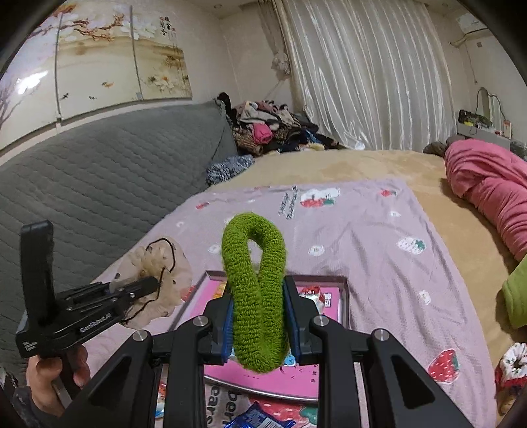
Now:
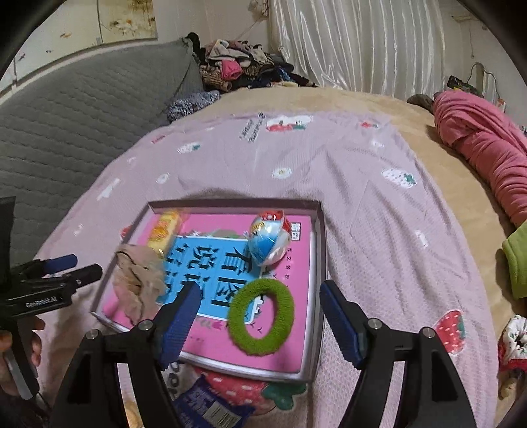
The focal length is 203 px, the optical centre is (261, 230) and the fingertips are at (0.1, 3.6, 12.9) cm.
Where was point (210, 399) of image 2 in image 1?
[263, 416]
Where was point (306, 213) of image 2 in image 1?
[335, 285]
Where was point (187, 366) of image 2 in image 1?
[243, 396]
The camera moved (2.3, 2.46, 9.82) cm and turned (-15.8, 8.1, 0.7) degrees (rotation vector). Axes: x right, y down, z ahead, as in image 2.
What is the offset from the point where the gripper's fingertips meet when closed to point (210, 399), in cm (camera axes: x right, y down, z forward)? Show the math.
In image 1: (263, 416)
Lens distortion: too large to triangulate
Depth by eye ≈ 13.4 cm
Right of the camera ≈ -4.7 cm
Down from the camera ≈ 15.7 cm
From the fingertips = (right, down, depth) − fingertips = (-4.7, 15.7, 13.4) − (0.1, 3.6, 12.9) = (-4.8, 12.1, 0.5) cm
Is that point where the fingertips would close? no
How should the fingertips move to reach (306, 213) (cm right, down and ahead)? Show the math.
In image 1: (335, 285)
Lens distortion: too large to triangulate
Depth by eye ≈ 28.8 cm
Right of the camera = (x − centre x) × depth ÷ focal length = (306 − 261) × 28.8 ÷ 203 = 6.4 cm
Down from the camera = (y − centre y) × depth ÷ focal length = (213 − 230) × 28.8 ÷ 203 = -2.4 cm
From the fingertips = (right, down, depth) − fingertips = (6.4, -2.4, 28.8) − (0.1, 3.6, 12.9) = (6.3, -6.0, 15.9) cm
Is that point where the fingertips would close? no
